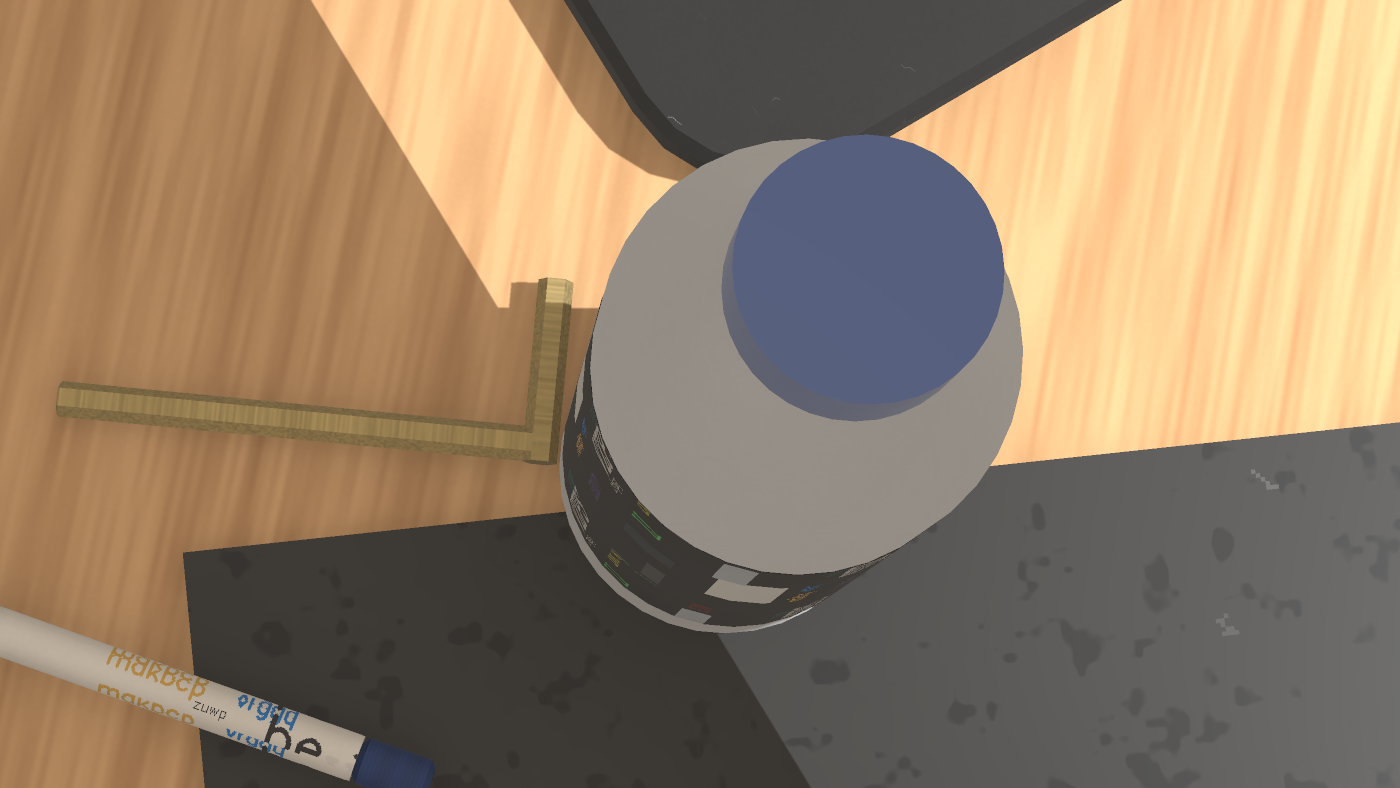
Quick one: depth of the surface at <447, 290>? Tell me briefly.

Maybe 0.512 m.

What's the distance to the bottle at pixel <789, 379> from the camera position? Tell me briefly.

Close to 0.336 m.

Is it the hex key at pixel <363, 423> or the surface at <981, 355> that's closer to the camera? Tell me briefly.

The surface at <981, 355>, by the look of it.

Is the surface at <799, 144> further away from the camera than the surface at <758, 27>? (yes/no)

no

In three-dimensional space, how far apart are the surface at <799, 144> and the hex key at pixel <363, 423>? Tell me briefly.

Looks like 0.136 m.

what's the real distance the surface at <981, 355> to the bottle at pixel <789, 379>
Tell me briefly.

About 0.041 m apart.

